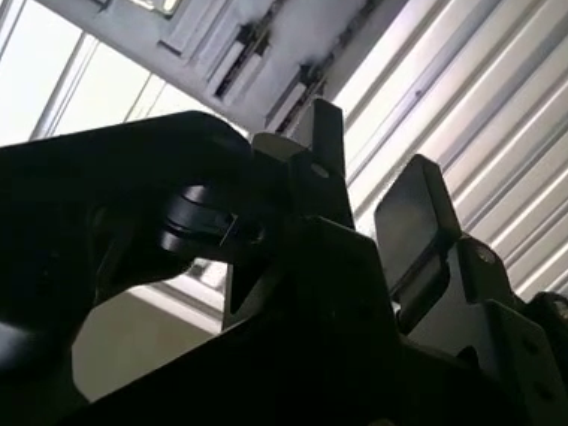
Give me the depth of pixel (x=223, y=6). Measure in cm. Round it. Approximately 29 centimetres
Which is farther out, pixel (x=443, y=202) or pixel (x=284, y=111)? Pixel (x=284, y=111)
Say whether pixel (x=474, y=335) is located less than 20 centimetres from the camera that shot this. Yep
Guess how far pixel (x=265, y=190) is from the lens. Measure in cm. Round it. Approximately 11 centimetres
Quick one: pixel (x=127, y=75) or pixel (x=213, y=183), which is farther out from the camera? Pixel (x=127, y=75)
